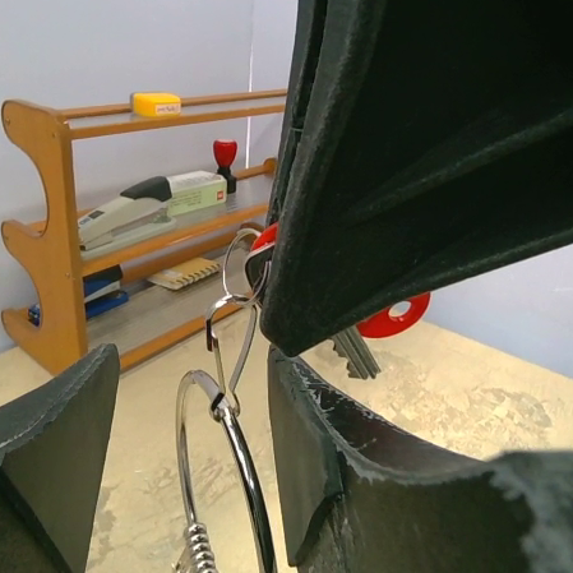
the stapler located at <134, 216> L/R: left
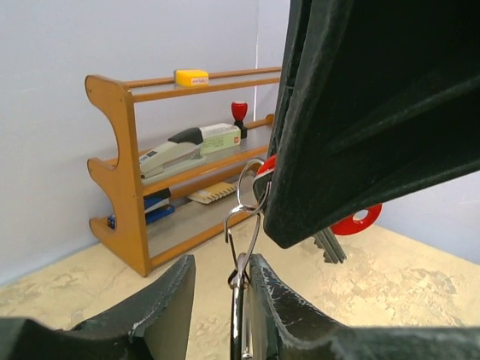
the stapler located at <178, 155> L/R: left
